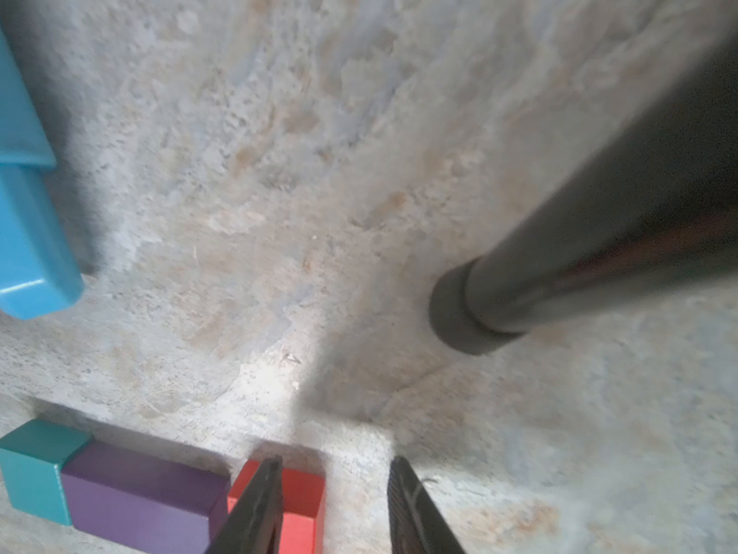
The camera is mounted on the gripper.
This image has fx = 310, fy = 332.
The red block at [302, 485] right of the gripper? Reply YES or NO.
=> NO
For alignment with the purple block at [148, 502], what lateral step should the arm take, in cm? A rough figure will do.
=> 7 cm left
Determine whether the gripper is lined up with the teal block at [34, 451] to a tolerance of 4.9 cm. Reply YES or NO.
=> NO
